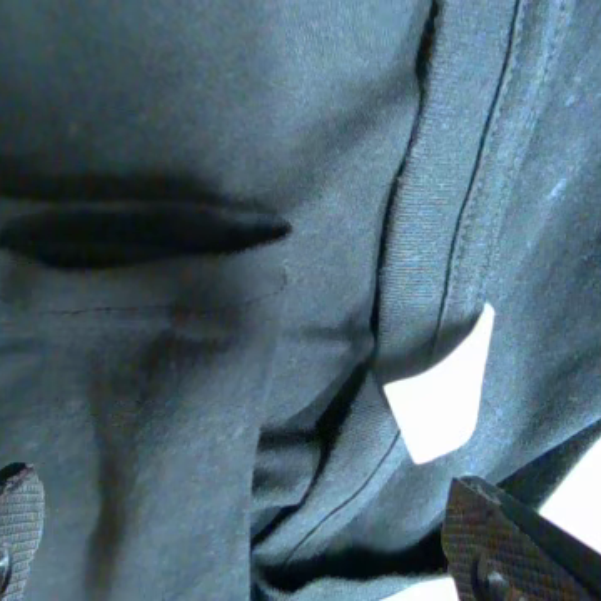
Prompt: Distance of the black cloth located at x=109, y=226 from the gripper fingertips?
1. 6.0 centimetres
2. 4.0 centimetres
Response: 1

